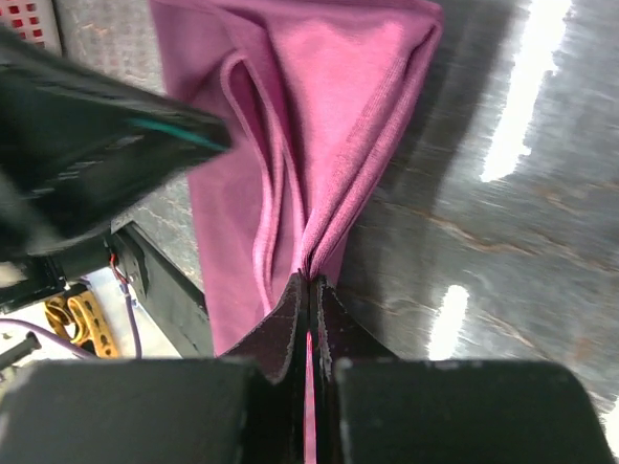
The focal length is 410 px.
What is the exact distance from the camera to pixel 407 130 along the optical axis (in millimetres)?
134

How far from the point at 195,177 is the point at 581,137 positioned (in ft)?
0.64

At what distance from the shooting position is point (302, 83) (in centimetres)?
15.6

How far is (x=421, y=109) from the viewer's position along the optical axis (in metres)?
0.13

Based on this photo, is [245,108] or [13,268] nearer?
[245,108]

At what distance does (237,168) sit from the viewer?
21.3cm

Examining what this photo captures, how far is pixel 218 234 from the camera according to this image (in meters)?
0.25

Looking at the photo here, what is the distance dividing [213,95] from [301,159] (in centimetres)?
5.7

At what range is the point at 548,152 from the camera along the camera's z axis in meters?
0.10

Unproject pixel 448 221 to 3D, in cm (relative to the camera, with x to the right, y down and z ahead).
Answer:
(4.6, -0.4, 13.5)

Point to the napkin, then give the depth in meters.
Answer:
[318, 89], 0.150 meters

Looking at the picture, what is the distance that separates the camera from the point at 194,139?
0.17 m

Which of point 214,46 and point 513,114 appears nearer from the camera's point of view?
point 513,114

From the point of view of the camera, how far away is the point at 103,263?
19.14 inches

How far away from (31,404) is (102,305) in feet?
2.79

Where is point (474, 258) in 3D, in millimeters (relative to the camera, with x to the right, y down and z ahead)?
(54, 9, 133)

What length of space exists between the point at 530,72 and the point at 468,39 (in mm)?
19
